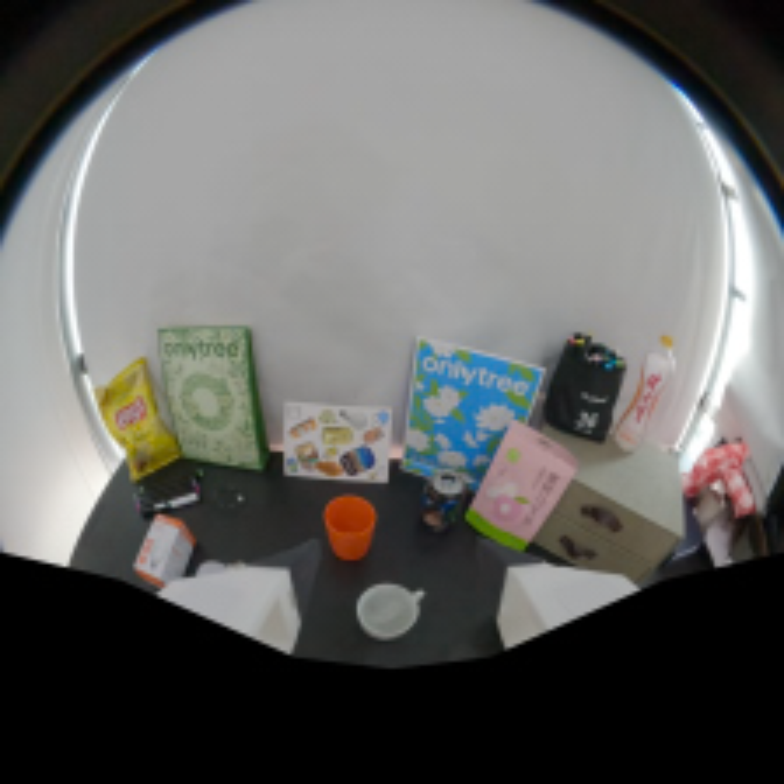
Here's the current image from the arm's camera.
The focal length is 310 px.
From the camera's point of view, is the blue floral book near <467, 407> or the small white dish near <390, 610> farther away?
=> the blue floral book
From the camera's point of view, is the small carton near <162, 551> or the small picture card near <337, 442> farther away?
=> the small picture card
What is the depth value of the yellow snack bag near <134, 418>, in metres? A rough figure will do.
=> Somewhere near 0.45 metres.
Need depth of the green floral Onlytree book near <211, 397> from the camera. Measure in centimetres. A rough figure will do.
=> About 50 centimetres.
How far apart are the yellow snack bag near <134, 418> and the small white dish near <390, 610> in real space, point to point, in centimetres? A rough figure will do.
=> Approximately 59 centimetres.
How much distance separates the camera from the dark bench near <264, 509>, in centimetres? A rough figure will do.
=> Looks like 50 centimetres.
